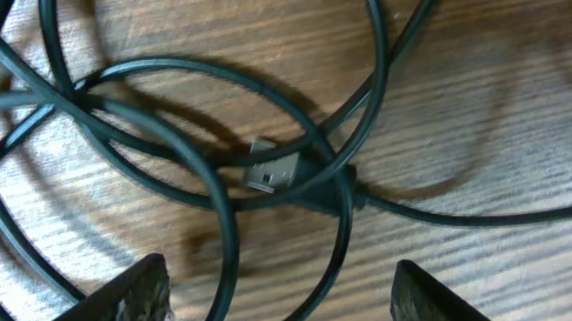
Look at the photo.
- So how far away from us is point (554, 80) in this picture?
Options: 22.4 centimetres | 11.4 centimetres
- 11.4 centimetres
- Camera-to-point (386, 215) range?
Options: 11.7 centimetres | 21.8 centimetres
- 11.7 centimetres
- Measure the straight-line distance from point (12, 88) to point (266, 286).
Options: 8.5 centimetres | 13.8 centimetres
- 8.5 centimetres
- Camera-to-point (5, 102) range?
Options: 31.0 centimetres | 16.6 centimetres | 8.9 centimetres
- 8.9 centimetres
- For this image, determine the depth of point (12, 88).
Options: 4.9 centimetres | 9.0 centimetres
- 9.0 centimetres
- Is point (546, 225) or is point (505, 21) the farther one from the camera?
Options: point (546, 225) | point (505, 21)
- point (546, 225)
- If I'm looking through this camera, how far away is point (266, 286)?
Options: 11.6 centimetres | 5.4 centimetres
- 11.6 centimetres
